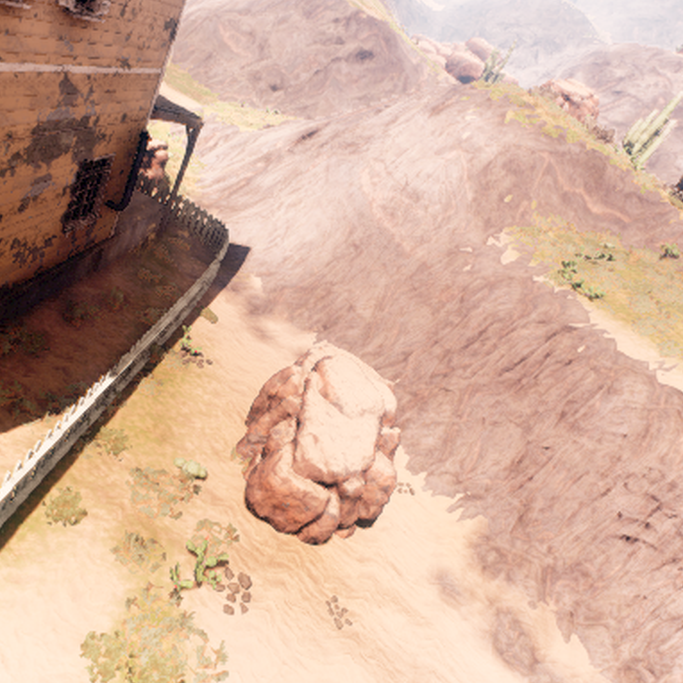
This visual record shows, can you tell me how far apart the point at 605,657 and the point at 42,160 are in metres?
13.5

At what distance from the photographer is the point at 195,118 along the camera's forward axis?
53.3 feet

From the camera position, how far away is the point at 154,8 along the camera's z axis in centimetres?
1063

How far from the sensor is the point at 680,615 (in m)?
11.3

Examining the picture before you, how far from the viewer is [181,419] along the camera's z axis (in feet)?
36.3

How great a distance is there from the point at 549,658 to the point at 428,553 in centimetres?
278

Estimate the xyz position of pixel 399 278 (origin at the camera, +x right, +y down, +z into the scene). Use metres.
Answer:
(1.60, -1.80, 17.36)

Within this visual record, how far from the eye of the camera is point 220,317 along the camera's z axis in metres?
15.4

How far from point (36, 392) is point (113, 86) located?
19.0ft

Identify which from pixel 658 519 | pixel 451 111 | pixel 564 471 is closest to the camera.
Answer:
pixel 658 519

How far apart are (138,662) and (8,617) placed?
5.58 feet

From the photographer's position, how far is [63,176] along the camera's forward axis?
397 inches

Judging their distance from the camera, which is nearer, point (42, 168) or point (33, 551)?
point (33, 551)

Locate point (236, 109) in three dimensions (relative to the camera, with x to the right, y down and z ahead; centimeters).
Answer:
(-569, -1211, 3065)

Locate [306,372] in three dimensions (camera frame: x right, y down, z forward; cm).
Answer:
(-84, 74, 1280)

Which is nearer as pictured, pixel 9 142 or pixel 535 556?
pixel 9 142

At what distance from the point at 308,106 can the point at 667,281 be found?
30793 millimetres

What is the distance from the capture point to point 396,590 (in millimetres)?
10201

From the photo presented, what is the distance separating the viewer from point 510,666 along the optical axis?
1016 centimetres

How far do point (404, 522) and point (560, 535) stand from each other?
3349mm

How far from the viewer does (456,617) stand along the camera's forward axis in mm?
10465

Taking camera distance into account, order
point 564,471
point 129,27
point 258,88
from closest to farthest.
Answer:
point 129,27 → point 564,471 → point 258,88

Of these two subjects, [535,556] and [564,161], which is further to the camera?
[564,161]
